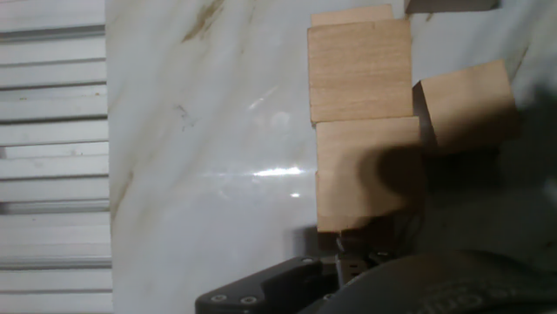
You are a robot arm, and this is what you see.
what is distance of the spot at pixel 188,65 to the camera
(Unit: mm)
Close to 303 mm.
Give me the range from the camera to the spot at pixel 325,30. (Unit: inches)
Roughly 7.6 in from the viewpoint.
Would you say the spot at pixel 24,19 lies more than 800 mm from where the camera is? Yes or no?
no
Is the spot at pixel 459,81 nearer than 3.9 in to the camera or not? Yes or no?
no
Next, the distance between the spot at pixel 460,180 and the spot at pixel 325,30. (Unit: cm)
Approximately 15.9 cm.
